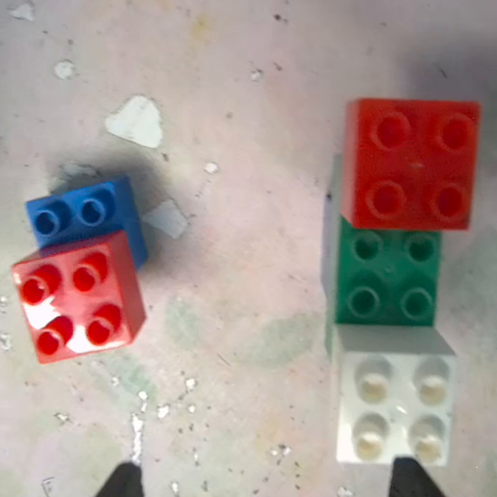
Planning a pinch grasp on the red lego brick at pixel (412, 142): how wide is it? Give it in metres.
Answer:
0.034 meters
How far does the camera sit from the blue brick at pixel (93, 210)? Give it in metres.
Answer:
0.171 meters
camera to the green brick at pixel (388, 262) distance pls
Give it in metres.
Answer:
0.150 meters
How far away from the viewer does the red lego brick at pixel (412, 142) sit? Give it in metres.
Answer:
0.127 meters
